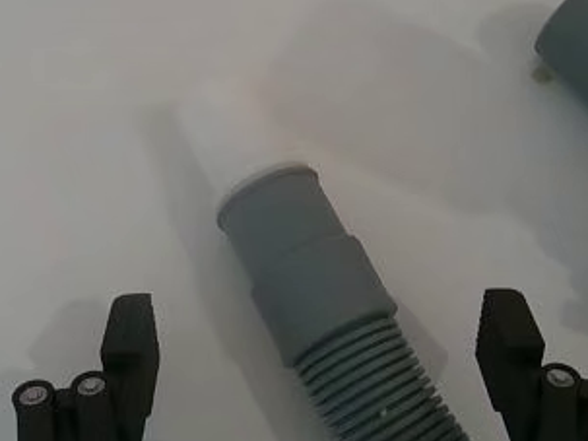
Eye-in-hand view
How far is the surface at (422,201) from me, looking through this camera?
The camera is 21.6 cm from the surface at (422,201).
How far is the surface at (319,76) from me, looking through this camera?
The camera is 22.3 cm from the surface at (319,76).
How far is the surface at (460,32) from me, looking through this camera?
The camera is 24.1 cm from the surface at (460,32).
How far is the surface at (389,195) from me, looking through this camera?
The camera is 21.4 cm from the surface at (389,195).
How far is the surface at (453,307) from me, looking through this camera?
The camera is 20.5 cm from the surface at (453,307).
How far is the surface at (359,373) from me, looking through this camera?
The camera is 16.7 cm from the surface at (359,373).
